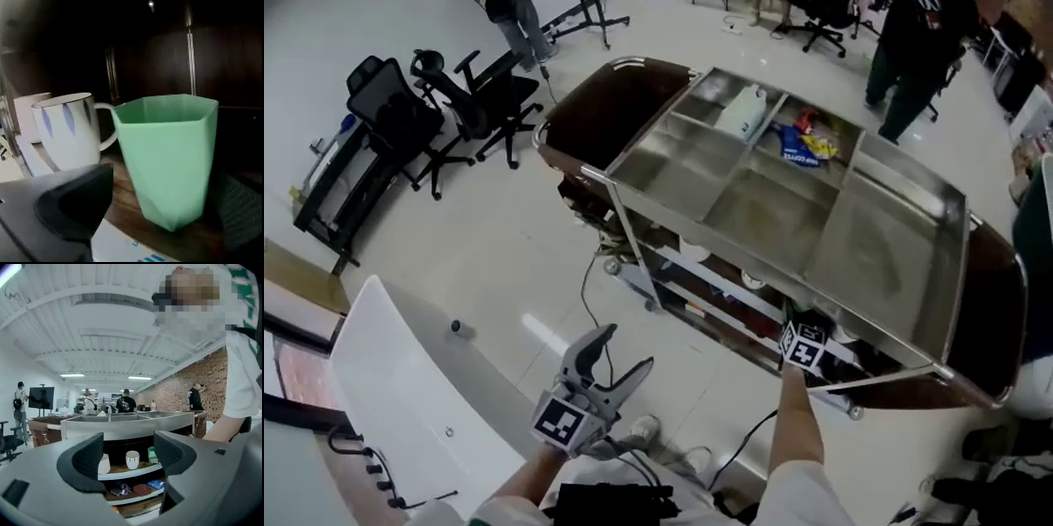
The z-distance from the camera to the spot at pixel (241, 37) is 22.8 centimetres.
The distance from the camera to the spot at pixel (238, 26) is 21.8 centimetres.
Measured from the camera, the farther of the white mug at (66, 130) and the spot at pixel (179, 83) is the spot at pixel (179, 83).
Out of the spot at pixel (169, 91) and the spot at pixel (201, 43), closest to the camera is the spot at pixel (201, 43).
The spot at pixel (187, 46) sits 33.8 centimetres from the camera.
